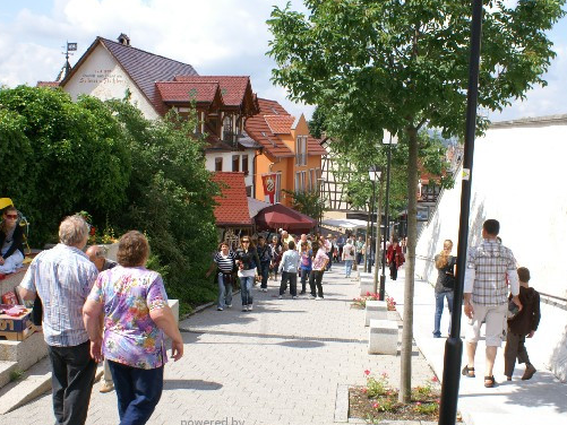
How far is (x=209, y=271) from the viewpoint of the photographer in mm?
16841

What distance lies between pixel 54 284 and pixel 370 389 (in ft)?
11.6

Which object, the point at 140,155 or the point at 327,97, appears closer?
the point at 327,97

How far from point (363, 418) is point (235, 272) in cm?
1019

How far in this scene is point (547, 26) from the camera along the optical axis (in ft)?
23.0

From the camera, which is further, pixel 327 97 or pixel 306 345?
pixel 306 345

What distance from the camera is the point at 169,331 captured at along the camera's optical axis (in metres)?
4.92

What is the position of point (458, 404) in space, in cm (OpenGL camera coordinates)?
(171, -187, -668)

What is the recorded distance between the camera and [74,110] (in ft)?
39.5

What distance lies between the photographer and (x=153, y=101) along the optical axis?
29.9 meters

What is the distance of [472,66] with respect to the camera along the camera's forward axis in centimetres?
537

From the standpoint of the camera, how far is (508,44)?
6957 mm

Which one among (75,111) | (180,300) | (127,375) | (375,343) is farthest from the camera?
(180,300)

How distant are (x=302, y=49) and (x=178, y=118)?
1067 cm

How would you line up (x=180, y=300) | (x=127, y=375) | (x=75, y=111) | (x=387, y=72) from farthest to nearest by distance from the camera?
(x=180, y=300), (x=75, y=111), (x=387, y=72), (x=127, y=375)

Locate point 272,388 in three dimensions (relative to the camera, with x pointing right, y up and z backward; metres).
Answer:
(-0.13, -2.01, -7.89)

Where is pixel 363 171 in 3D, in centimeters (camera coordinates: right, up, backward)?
(330, 170, -2809)

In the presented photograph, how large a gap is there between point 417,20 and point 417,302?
10.5 m

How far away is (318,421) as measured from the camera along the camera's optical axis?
645 centimetres

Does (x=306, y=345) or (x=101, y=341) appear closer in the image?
(x=101, y=341)

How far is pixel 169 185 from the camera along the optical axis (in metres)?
15.0

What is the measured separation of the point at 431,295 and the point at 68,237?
44.3 ft

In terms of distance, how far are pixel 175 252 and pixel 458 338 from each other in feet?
32.1
